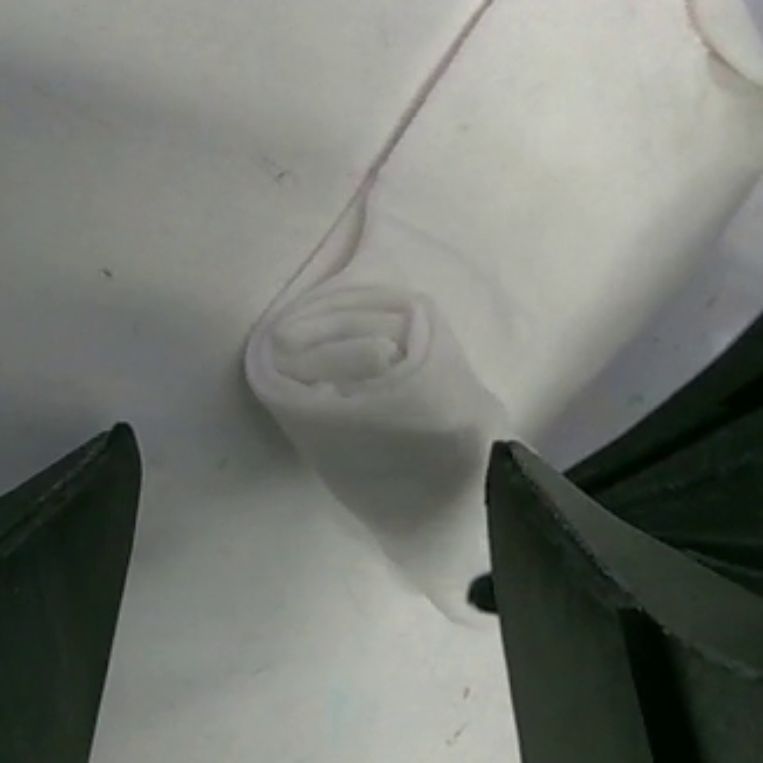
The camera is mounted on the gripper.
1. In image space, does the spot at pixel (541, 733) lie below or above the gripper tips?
Below.
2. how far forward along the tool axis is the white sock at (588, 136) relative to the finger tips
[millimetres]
92 mm.
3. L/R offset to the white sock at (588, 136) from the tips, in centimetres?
Right by 6.1 cm.
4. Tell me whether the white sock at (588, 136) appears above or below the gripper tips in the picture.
Above.
